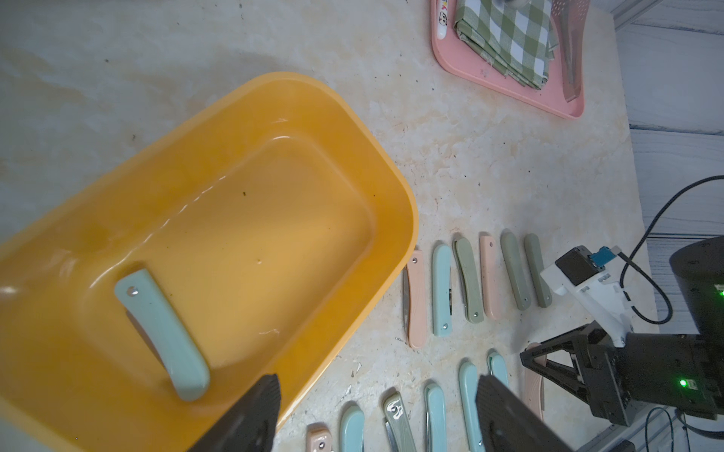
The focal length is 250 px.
Q: How far should you strafe to line up with the pink tray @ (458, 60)? Round it. Answer in a sentence.
A: I need to move sideways to line up with the pink tray, and the move is 12 cm right.
Q: Which direction, up or down in its own view, must the hand go to point right at the pink tray? Answer in a sentence.
A: To point right at the pink tray, the image-frame shift for the gripper is up.
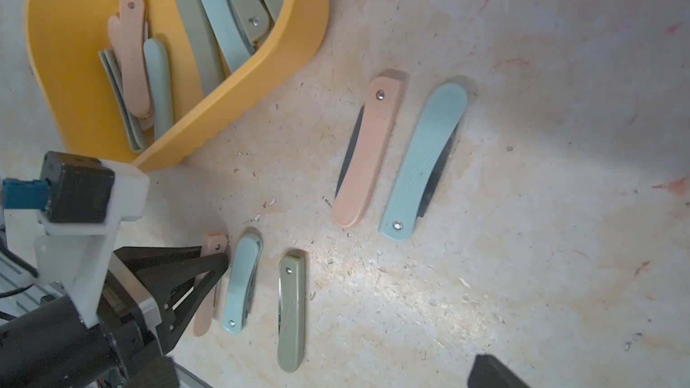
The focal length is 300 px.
Q: How far should you strafe to line up with the pale blue knife @ (420, 169)? Round it. Answer in a sentence.
A: I need to move sideways to line up with the pale blue knife @ (420, 169), and the move is 6 cm right.
Q: Which direction, up or down in its own view, must the hand go to point right at the pale blue knife @ (420, 169)? Answer in a sentence.
A: To point right at the pale blue knife @ (420, 169), the image-frame shift for the gripper is up.
